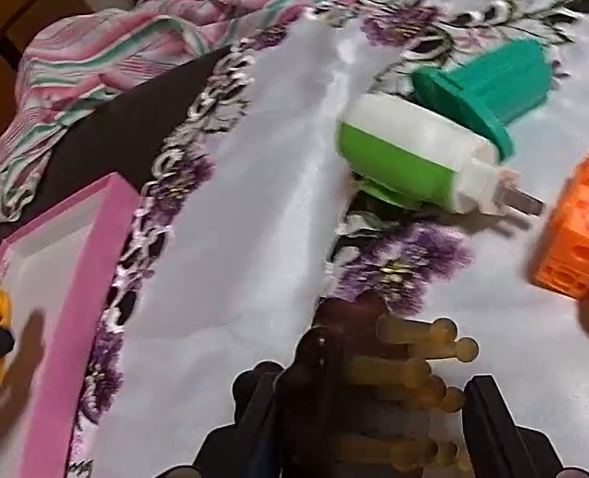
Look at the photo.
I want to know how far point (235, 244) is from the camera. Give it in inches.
10.6 in.

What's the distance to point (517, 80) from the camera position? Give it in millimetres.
205 mm.

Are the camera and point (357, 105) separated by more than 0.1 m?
Yes.

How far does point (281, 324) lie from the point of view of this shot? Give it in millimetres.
224 mm.

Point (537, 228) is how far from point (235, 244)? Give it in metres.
0.158 m.

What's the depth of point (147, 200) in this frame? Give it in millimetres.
345 mm.

